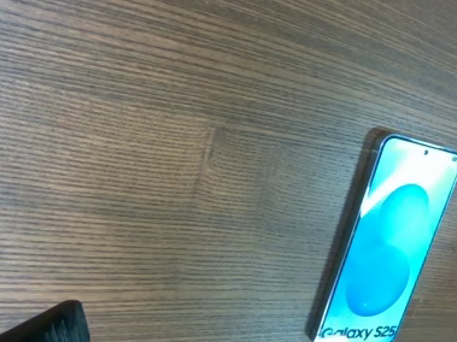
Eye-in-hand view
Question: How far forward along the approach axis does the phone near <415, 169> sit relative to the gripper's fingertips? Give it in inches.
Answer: 5.7in ahead.

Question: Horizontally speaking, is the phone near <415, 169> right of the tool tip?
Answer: Yep.

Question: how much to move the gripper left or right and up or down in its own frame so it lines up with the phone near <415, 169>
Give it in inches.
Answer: It's 3.2in right and 0.9in down in the gripper's frame.

